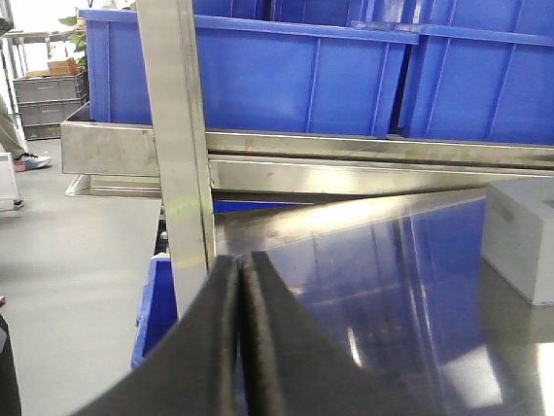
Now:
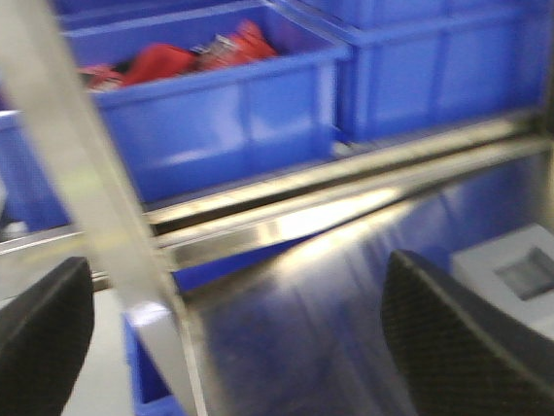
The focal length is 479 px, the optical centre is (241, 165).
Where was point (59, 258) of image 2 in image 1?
[120, 150]
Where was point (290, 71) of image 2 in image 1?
[362, 45]
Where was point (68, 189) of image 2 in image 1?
[152, 66]
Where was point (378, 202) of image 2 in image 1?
[418, 186]
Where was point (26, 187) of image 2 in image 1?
[111, 86]
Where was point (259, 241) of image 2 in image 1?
[299, 185]
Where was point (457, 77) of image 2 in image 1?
[518, 98]
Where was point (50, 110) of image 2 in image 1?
out of view
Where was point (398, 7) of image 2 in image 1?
[470, 14]
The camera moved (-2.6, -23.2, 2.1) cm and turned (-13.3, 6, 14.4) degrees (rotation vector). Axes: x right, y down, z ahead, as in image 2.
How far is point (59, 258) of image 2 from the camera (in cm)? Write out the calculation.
In image 1: (120, 150)
Lens distortion: small
Corrected for the turn = (120, 150) rotated by (13.3, -6, -14.4) degrees = (47, 74)
Shift in y = 74 - 258 = -184 px
Pixels from centre = 74 - 165 = -91 px
Depth = (focal length × move down - pixels from centre × move ahead) / shift = (479 × (-23.2) - (-91) × 2.1) / (-184) = (-11112.8 - (-191.1)) / (-184) = -10921.7 / (-184) = 59.4 cm
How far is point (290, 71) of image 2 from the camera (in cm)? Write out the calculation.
In image 1: (362, 45)
Lens distortion: small
Corrected for the turn = (362, 45) rotated by (13.3, -6, -14.4) degrees = (269, -101)
Shift in y = -101 - 71 = -172 px
Pixels from centre = -101 - 165 = -266 px
Depth = (focal length × move down - pixels from centre × move ahead) / shift = (479 × (-23.2) - (-266) × 2.1) / (-172) = (-11112.8 - (-558.6)) / (-172) = -10554.2 / (-172) = 61.4 cm
